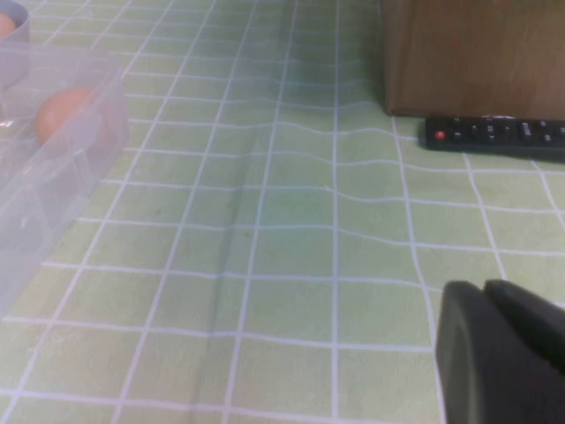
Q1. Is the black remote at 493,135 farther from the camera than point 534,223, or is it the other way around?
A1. black remote at 493,135

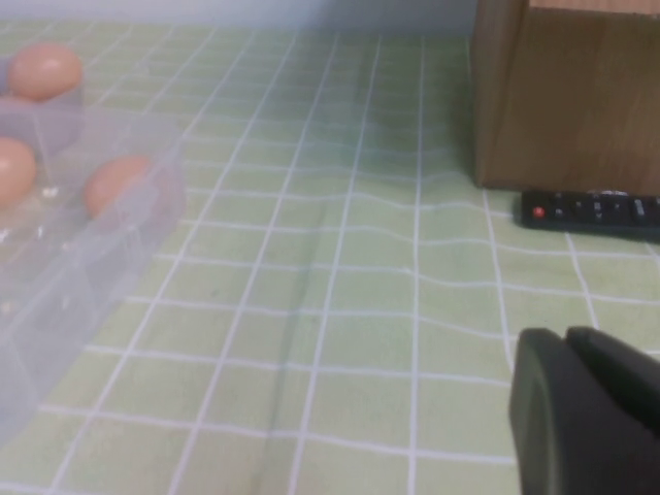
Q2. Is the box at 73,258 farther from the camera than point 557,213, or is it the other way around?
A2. point 557,213

